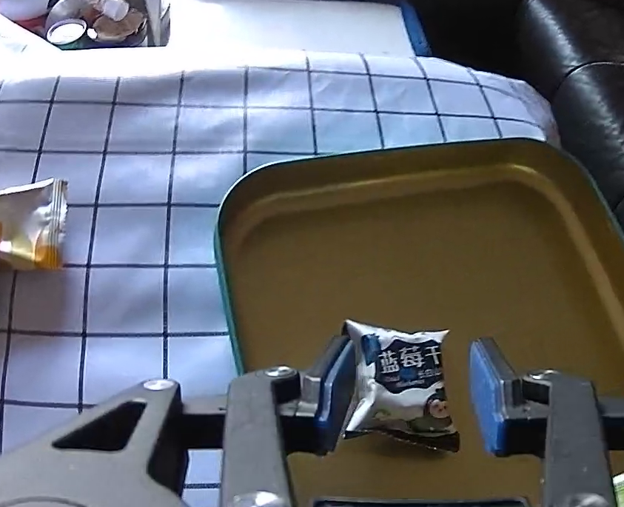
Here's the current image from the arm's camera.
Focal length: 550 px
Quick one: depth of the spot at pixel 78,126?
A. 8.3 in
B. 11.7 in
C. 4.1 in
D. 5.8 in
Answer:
B
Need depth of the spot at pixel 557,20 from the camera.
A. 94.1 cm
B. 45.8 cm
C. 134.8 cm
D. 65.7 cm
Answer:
A
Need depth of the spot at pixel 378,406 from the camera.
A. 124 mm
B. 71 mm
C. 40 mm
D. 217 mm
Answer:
D
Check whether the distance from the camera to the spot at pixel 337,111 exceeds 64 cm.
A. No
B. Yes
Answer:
A
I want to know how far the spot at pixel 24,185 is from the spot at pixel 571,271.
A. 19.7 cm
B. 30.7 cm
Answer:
B
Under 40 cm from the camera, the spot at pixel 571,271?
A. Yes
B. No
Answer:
A
